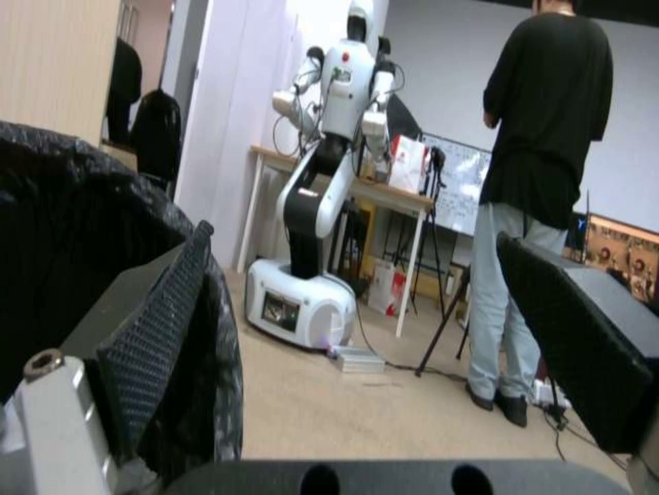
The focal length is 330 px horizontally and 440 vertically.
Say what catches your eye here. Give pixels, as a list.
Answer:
- liner (75, 227)

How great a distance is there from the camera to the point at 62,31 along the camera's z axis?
3.958 feet

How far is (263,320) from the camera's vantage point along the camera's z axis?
1417 millimetres

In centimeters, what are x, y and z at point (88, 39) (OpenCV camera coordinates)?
(-93.4, -60.5, 128.5)

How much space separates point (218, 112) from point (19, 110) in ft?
2.951

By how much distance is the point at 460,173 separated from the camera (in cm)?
385.8

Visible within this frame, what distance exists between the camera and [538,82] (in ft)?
4.396

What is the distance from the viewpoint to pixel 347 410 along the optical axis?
108.0 cm

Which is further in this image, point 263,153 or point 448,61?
point 448,61

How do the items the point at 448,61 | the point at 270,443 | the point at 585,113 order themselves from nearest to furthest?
1. the point at 270,443
2. the point at 585,113
3. the point at 448,61

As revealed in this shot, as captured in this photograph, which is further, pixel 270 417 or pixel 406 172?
pixel 406 172

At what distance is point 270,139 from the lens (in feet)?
7.987

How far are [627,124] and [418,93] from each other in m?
2.356

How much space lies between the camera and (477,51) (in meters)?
4.127

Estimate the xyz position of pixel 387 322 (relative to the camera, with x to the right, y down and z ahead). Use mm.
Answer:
(393, 381, 2294)

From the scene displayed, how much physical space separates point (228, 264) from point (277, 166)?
0.603 metres

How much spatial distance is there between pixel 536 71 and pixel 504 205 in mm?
421

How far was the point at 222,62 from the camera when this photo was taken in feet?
6.125
